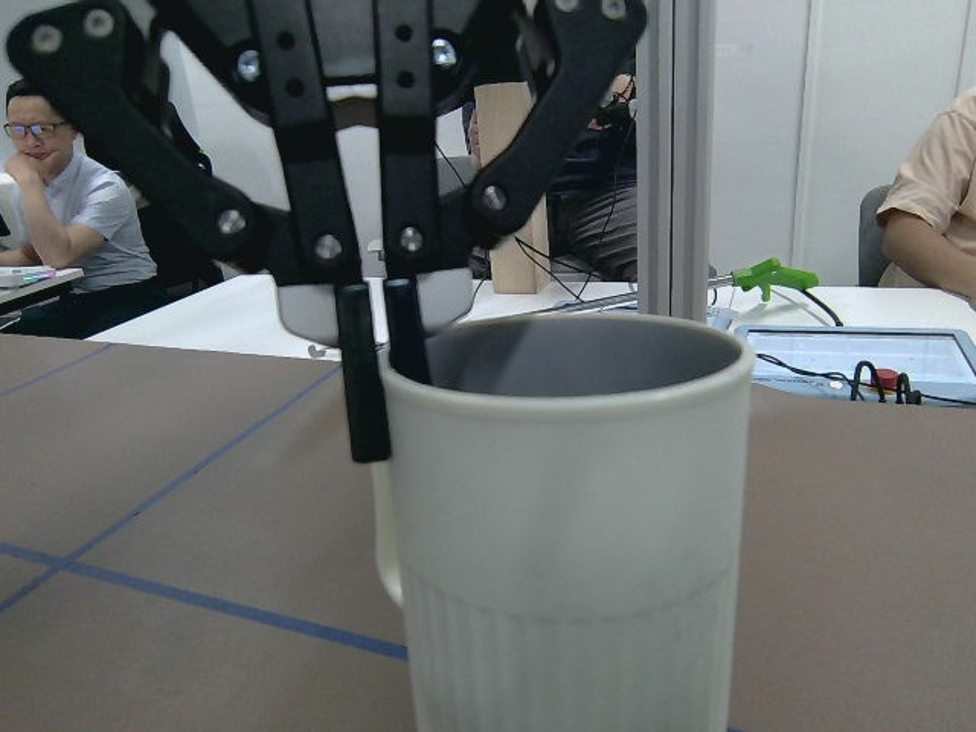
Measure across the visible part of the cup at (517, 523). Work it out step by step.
True size: about 7.6 cm
Endpoints: (389, 523), (741, 523)
Apparent size = 741 - 389 = 352 px
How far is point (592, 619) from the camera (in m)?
0.134
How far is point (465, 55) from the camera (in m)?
0.154
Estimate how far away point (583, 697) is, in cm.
13.9
